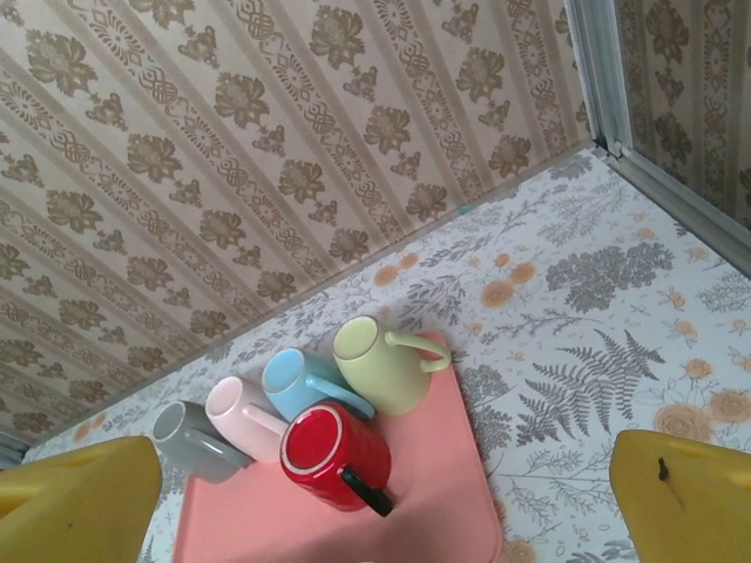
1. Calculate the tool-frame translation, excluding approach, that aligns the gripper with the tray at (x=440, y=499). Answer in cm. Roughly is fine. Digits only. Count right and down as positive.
(+6, +30)
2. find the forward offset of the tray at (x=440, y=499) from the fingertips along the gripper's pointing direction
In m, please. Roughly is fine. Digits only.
0.24
